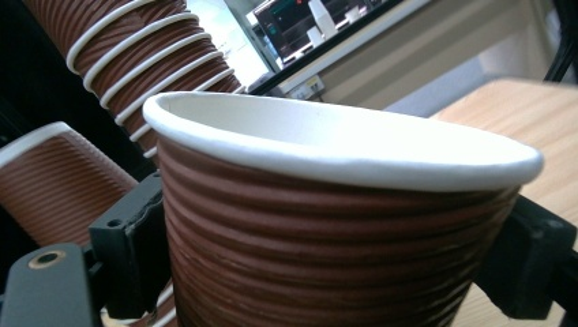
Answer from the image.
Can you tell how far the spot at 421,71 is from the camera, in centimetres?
approx. 151.2 cm
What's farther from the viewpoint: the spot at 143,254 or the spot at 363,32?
the spot at 363,32
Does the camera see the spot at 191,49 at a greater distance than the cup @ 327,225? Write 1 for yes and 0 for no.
1
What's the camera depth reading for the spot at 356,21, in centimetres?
approx. 108.4 cm
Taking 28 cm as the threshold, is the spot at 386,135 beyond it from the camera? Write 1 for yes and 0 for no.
0
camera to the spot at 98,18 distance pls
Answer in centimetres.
approx. 17.0 cm
